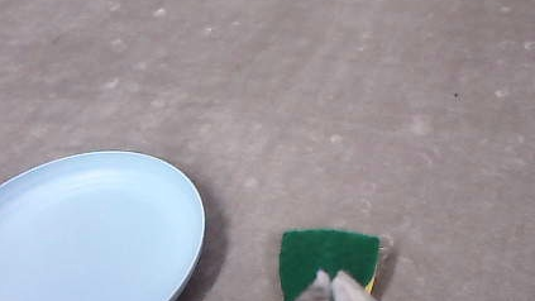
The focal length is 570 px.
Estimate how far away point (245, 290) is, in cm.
39.8
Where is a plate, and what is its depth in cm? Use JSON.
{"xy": [58, 261], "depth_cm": 42.1}
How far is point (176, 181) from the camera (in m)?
0.449
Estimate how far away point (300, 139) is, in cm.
50.3
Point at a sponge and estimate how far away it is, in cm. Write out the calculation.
Pixel: (323, 261)
Opposite edges: (278, 268), (377, 268)
Span in the image = 377 - 278 = 99 px
Real span ≈ 6.4 cm
Depth = focal length × real span / span in the image = 570 × 6.4 / 99 = 36.8 cm
